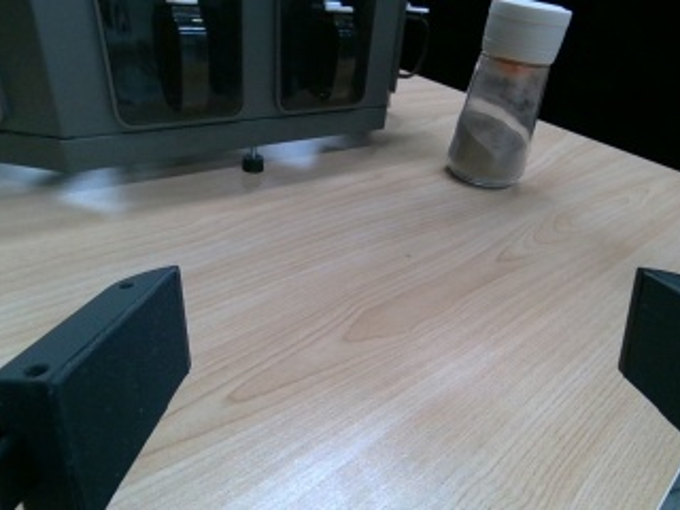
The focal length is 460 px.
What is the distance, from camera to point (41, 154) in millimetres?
270

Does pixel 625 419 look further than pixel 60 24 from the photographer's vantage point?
No

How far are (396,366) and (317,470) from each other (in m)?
0.058

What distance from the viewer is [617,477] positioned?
6.26 inches

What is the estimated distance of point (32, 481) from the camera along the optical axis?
0.205 feet

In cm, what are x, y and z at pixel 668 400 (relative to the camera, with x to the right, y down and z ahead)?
(5.9, 2.6, 8.0)

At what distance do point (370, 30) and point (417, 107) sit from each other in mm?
239

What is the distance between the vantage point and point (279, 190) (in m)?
0.328

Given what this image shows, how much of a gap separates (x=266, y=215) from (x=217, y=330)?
10.9 cm

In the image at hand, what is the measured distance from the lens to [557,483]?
15.5 cm

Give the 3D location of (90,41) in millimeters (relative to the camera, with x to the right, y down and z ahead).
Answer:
(-132, -113, 249)

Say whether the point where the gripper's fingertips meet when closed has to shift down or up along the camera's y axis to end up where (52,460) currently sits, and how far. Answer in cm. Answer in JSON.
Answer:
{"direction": "down", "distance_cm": 1.9}

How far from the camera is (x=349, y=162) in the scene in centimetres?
38.7

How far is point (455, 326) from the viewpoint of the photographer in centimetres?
22.1

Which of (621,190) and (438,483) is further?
(621,190)

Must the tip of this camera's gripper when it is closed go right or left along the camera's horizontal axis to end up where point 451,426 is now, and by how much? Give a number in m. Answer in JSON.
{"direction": "right", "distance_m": 0.027}

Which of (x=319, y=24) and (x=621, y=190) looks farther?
(x=621, y=190)

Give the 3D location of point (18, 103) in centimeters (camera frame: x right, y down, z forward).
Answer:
(-17.3, -8.2, 25.6)

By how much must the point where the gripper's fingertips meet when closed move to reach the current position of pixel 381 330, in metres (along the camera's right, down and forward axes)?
(0.005, 0.027, 0.100)

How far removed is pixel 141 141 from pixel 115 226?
0.059 meters

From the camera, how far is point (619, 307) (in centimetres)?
25.0

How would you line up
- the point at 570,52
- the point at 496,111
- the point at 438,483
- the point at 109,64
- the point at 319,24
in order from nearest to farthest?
the point at 438,483
the point at 109,64
the point at 319,24
the point at 496,111
the point at 570,52

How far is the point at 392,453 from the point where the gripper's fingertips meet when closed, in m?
0.076

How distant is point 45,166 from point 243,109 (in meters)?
0.124

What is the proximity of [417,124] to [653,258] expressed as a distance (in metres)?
0.283

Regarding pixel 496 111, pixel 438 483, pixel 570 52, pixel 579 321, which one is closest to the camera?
pixel 438 483

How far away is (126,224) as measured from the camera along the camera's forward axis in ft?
0.879
